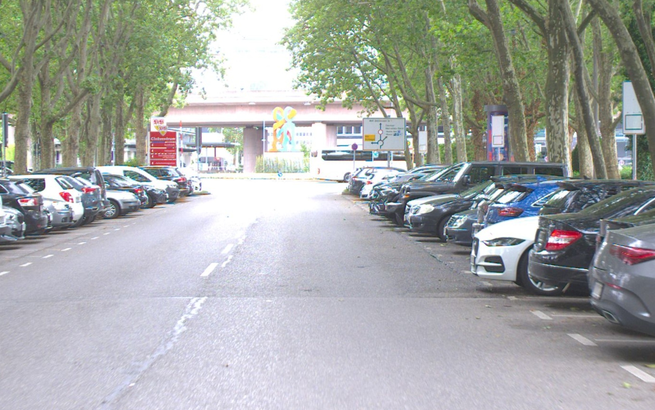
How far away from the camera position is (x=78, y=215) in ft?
133

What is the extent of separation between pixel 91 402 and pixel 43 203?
2505cm

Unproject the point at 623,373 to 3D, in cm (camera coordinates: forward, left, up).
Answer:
(1244, -225, -128)

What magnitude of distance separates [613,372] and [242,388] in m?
3.00

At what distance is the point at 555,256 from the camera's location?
18001 millimetres

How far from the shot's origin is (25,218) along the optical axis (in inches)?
1194

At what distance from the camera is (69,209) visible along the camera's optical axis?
40341mm

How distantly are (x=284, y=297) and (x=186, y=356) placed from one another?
641 centimetres

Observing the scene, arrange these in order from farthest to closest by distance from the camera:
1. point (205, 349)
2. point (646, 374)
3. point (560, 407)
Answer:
1. point (205, 349)
2. point (646, 374)
3. point (560, 407)

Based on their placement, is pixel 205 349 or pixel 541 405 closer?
pixel 541 405

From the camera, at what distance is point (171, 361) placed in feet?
42.6

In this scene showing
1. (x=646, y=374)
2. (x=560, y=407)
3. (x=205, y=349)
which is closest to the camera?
(x=560, y=407)

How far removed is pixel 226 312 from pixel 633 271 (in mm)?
5752

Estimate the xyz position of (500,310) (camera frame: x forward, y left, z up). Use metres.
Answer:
(18.01, -1.91, -1.15)

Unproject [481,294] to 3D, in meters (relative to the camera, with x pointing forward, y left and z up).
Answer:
(20.13, -1.90, -1.09)

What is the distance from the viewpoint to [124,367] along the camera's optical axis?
12.6 m

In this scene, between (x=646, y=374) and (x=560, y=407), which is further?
(x=646, y=374)

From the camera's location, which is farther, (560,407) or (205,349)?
(205,349)

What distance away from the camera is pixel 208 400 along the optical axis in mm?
10720

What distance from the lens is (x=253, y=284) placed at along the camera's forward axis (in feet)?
71.6

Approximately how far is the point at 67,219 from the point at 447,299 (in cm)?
2046

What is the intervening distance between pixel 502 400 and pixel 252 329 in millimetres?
5115

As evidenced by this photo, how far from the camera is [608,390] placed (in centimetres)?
1138
